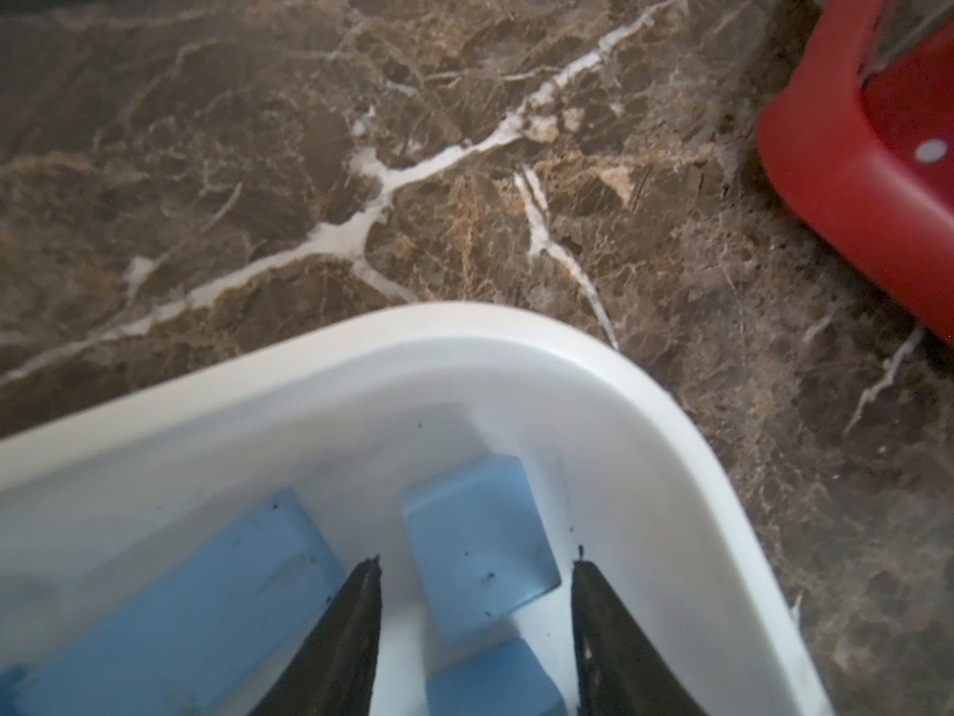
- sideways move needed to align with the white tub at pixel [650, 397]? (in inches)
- right 1.2 inches
